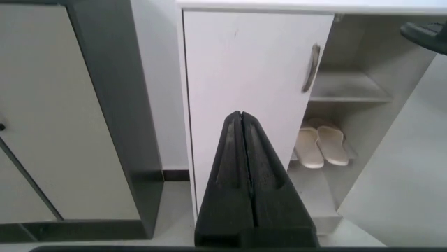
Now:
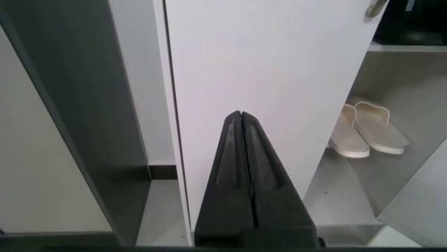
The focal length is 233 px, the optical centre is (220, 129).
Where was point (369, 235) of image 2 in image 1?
[333, 225]
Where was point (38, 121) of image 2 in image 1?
[105, 145]
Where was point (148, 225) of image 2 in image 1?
[162, 217]
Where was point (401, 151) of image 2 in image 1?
[346, 163]
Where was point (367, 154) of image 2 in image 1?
[322, 165]
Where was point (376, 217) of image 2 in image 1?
[336, 211]
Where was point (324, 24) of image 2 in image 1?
[280, 95]
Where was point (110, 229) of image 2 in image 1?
[139, 218]
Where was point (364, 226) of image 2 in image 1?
[329, 218]
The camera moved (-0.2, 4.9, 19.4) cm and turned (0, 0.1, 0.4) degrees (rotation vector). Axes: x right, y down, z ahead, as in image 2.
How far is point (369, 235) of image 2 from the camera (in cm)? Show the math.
Same point in image 1: (333, 225)
Lens distortion: small
Corrected for the turn = (333, 225) rotated by (0, -0.1, -0.4) degrees = (333, 224)
Parallax in x = 333 − 369 = -36 px
Pixels from centre = 333 − 220 = 113 px
Depth = (focal length × move right − pixels from centre × move ahead) ÷ parallax = (233 × (-0.2) − 113 × 19.4) ÷ (-36) = (-46.6 − 2192.2) ÷ (-36) = -2238.8 ÷ (-36) = 62.2 cm
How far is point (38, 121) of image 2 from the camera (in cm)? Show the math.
Same point in image 1: (105, 145)
Lens distortion: small
Corrected for the turn = (105, 145) rotated by (0, -0.1, -0.4) degrees = (105, 146)
Parallax in x = 105 − 38 = 67 px
Pixels from centre = 105 − 220 = -115 px
Depth = (focal length × move right − pixels from centre × move ahead) ÷ parallax = (233 × (-0.2) − (-115) × 19.4) ÷ 67 = (-46.6 − (-2231)) ÷ 67 = 2184.4 ÷ 67 = 32.6 cm
